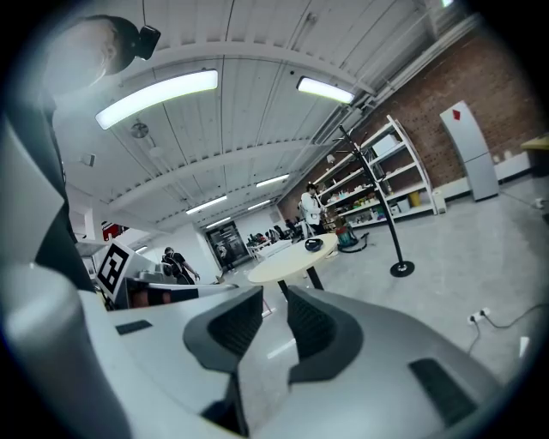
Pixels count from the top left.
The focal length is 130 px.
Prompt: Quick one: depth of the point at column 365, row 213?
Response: about 321.8 cm

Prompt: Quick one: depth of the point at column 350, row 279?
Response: about 152.0 cm

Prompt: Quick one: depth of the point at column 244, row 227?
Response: about 565.9 cm

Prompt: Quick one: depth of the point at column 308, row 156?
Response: about 422.3 cm

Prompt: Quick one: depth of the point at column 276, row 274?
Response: about 92.7 cm

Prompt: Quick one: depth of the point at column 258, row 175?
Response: about 408.1 cm

